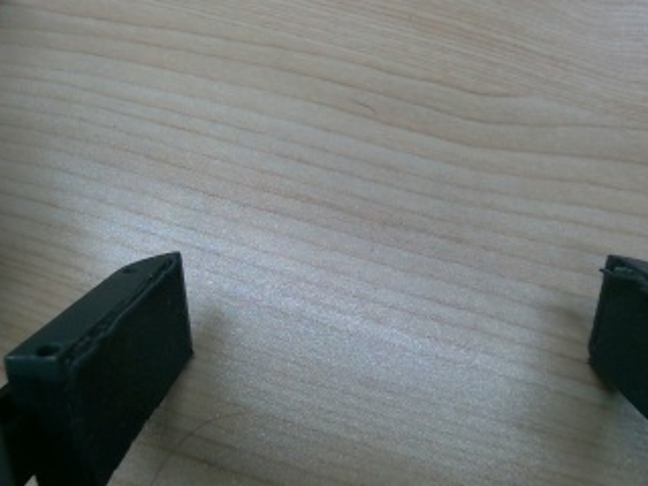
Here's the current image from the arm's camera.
From the viewpoint of this photo, point (x=395, y=128) is 12.0 cm away.
The range offset of point (x=136, y=175) beyond point (x=167, y=286) is 4.1 cm.
In this photo, of point (x=470, y=296) and point (x=171, y=57), the one closer to the camera is point (x=470, y=296).
Point (x=239, y=175) sits 11.7 cm from the camera.
The scene depth at point (x=539, y=51) is 12.9 cm.
